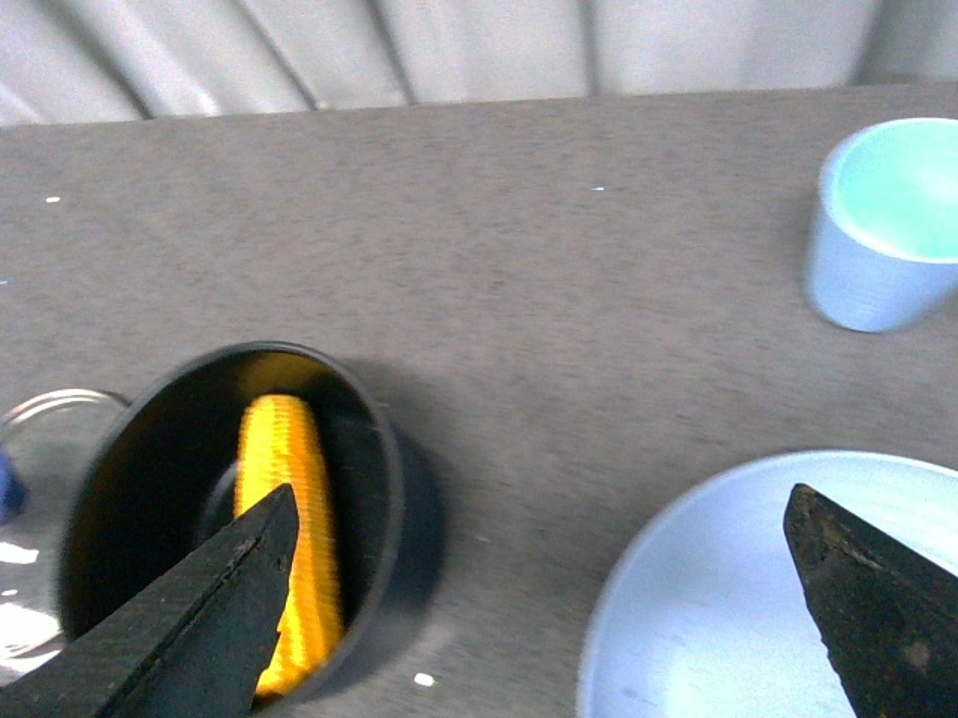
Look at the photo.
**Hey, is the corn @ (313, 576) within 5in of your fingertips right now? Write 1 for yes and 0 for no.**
0

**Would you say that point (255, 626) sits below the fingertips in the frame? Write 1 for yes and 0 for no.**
1.

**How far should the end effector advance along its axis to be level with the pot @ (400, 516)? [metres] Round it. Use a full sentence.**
Ignoring sideways offset, the pot @ (400, 516) is ahead of the fingertips along the gripper's axis by 0.10m.

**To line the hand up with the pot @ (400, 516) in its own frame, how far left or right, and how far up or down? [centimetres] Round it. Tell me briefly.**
Shift 4cm left and 10cm down.

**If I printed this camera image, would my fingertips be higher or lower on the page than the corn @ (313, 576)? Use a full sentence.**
In the camera image, the fingertips appear higher than the corn @ (313, 576).

